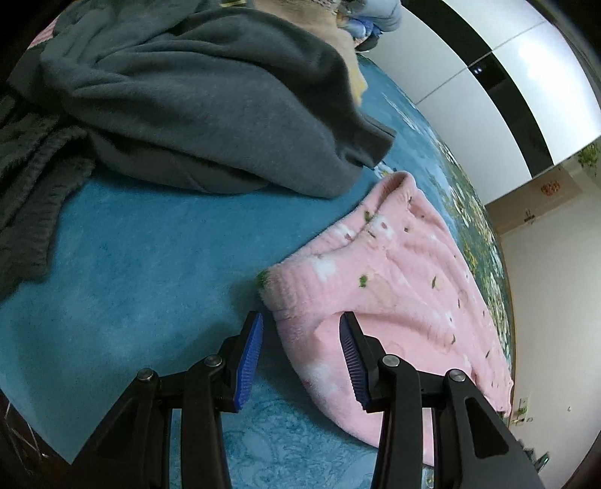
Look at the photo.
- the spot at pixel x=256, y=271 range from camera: 164 mm.
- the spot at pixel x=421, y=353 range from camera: 208 mm.
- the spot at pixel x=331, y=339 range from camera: 138 mm.
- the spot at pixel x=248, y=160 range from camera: 150 mm.
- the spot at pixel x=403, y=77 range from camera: 1138 mm.
